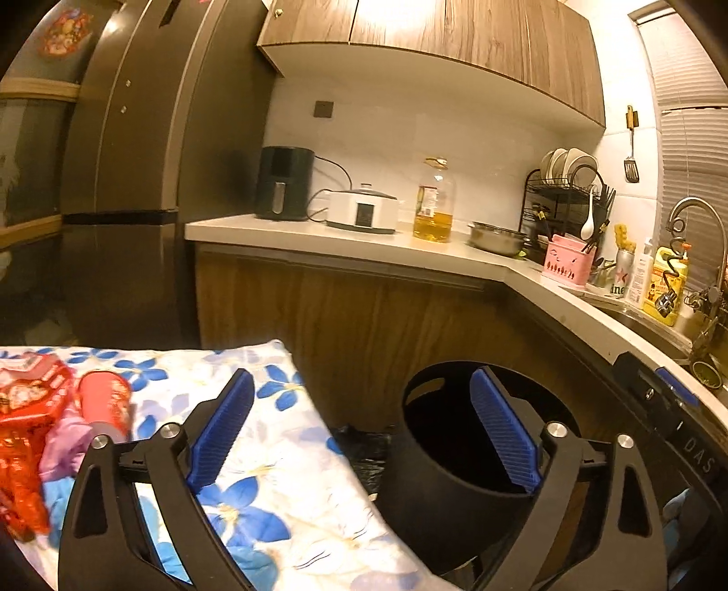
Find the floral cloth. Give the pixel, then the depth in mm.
(281, 491), 216 mm
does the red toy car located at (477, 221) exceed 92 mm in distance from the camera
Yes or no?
No red toy car visible
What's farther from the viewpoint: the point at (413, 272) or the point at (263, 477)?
point at (413, 272)
